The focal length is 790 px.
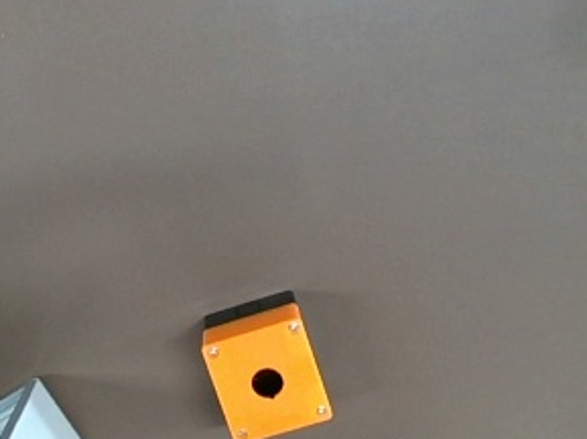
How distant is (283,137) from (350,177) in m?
0.06

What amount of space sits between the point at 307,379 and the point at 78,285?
0.18 metres

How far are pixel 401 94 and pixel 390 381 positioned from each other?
218 mm

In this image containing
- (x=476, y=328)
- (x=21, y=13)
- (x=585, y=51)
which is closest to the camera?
(x=21, y=13)

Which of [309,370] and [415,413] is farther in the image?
[415,413]

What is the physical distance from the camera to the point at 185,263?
0.59 meters

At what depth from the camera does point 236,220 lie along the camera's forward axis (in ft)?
1.92

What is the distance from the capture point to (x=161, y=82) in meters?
0.56

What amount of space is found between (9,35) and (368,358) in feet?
1.18

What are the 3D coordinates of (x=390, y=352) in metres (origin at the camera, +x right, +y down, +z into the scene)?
(0.072, 0.100, 0.618)

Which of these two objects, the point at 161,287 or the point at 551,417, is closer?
the point at 161,287

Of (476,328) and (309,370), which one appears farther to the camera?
(476,328)

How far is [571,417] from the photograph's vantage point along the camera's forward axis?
2.101 ft

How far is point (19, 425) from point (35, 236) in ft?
0.45

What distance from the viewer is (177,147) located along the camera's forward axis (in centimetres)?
57.0

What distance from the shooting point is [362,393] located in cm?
62.4

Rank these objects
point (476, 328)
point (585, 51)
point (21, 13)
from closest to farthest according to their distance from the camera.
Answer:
point (21, 13) < point (585, 51) < point (476, 328)

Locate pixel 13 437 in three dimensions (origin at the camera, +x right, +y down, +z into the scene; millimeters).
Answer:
(-184, 144, 505)

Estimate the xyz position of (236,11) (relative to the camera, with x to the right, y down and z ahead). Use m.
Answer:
(-0.041, -0.148, 0.551)

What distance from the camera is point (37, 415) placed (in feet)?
1.83

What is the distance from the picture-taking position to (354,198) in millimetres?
589

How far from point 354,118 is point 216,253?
0.464ft

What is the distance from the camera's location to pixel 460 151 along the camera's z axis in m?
0.59
